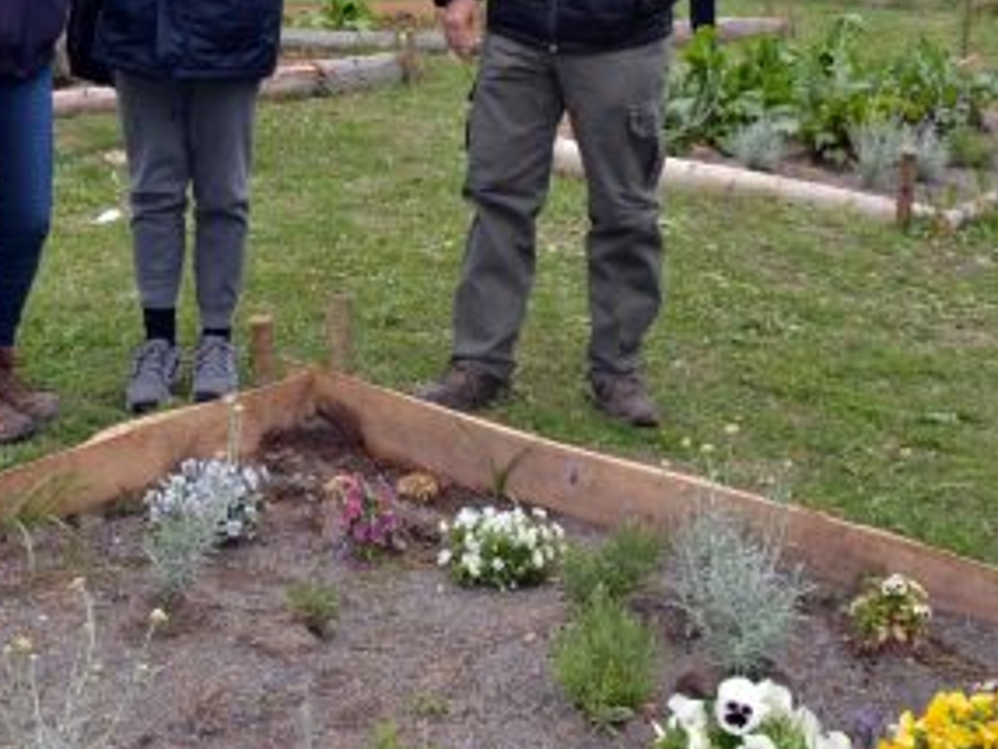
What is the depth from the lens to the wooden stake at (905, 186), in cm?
677.7
